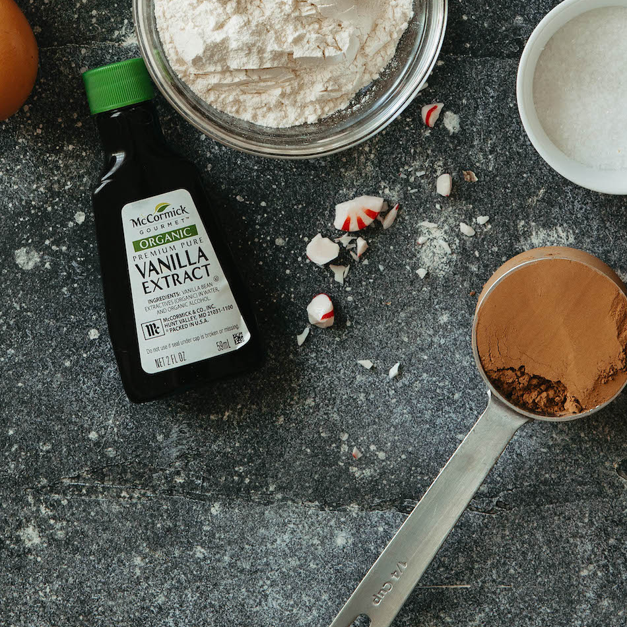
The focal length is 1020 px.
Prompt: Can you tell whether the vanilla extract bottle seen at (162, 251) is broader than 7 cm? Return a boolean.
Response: false

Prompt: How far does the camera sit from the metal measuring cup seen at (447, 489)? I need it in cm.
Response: 34.8 cm

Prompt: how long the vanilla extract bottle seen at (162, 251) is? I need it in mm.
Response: 114 mm

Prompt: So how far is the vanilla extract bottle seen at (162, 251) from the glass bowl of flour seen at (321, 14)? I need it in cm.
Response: 9.6 cm

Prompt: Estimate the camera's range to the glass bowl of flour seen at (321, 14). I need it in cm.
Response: 33.0 cm

